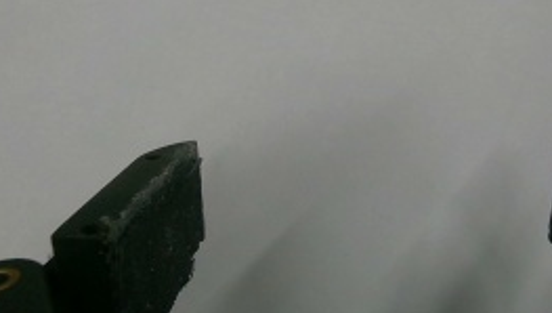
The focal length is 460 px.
From the camera's viewpoint, is the surface at (x=521, y=225) closer in than the surface at (x=43, y=139)?
yes
the camera and the surface at (x=391, y=101) more than 2.4 inches apart?
yes
I want to know how far the surface at (x=320, y=206) is from the camera. Answer in inches. A rough figure will do.
5
Which is the more faraway one, the surface at (x=51, y=219) or the surface at (x=351, y=301)?
surface at (x=51, y=219)
Give me the range from the camera to the surface at (x=399, y=301). Answer in inches. A rough figure will do.
5
Determine the distance from the surface at (x=391, y=101) to the surface at (x=351, y=301). Answer in inches. A rough figure will do.
3
I'm wondering how far the surface at (x=320, y=206) is from the surface at (x=43, y=139). Answer in inches. A rough figure will do.
4
What is the direct line distance between the surface at (x=51, y=219) and the surface at (x=521, y=225), in inches? A rough figure will do.
5
